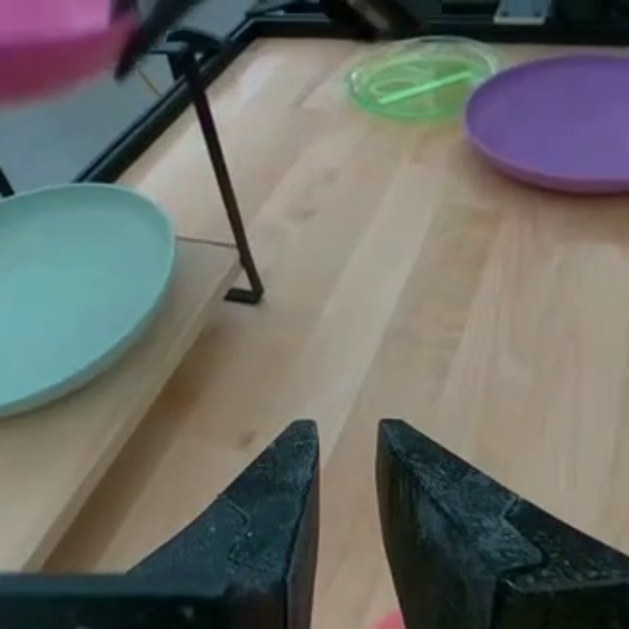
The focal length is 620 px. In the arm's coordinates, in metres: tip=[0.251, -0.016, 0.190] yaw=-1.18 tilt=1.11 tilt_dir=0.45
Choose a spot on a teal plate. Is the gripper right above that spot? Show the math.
Teal plate: at (14, 304)
Spot straight below the gripper: below the picture
Gap right in the picture ≈ -0.210 m
Gap up in the picture ≈ 0.228 m
Picture right, in the arm's axes = (cos(yaw), sin(yaw)) = (cos(-1.18), sin(-1.18)) = (0.381, -0.925)
Picture up, in the arm's axes = (-sin(yaw), cos(yaw)) = (0.925, 0.381)
Move = gap right * picture right + gap up * picture up = -0.210 * (0.381, -0.925) + 0.228 * (0.925, 0.381) = (0.131, 0.281) m
New position = tip + move = (0.251, -0.016) + (0.131, 0.281) = (0.382, 0.265) m
Distance to move = sqrt(0.131^2 + 0.281^2) = 0.310 m
Lined up (within 0.02 m)? 0.310 >= 0.02, so no
